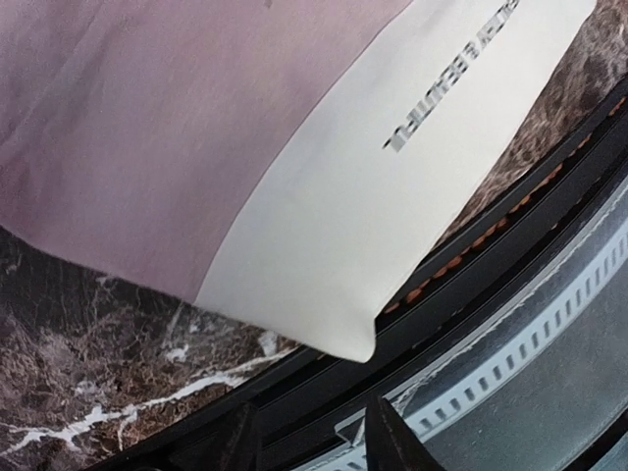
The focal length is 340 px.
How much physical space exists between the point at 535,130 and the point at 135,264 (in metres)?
0.18

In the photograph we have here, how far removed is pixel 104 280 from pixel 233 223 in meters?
0.06

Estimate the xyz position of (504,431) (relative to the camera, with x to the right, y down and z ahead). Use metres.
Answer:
(0.164, 0.159, 0.211)

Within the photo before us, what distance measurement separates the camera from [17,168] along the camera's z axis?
0.10 m

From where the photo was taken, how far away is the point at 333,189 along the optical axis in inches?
4.80

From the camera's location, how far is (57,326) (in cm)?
12.1

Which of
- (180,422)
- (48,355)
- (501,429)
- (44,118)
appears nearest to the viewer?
(44,118)

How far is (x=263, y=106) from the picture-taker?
0.11 m

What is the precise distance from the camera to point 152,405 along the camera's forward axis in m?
0.14

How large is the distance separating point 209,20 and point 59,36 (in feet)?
0.19

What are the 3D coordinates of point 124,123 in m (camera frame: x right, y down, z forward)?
(-0.063, -0.039, 0.101)

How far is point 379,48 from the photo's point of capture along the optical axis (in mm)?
106

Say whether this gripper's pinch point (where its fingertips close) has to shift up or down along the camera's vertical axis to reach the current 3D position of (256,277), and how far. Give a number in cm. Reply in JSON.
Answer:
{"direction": "up", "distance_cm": 3.8}

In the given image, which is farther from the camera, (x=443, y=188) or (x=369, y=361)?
(x=369, y=361)

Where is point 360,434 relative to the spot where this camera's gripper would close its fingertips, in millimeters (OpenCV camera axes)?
(29, 59, 76)

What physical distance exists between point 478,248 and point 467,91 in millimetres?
73

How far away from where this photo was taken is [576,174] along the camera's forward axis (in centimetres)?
14.1

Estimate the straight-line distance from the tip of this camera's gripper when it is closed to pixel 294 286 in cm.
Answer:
5.4

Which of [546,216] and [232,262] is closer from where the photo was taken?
[232,262]

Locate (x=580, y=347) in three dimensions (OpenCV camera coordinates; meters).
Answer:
(0.217, 0.088, 0.194)

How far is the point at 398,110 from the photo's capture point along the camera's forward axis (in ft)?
0.38

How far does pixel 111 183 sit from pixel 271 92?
65 mm

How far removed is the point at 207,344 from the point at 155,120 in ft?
0.31

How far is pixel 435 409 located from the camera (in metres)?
0.17

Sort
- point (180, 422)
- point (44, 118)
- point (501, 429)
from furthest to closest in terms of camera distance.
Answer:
point (501, 429), point (180, 422), point (44, 118)

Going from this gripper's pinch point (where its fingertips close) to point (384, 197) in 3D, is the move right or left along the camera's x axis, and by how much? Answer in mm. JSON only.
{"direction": "right", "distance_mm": 28}

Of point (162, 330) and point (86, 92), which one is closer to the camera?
point (86, 92)
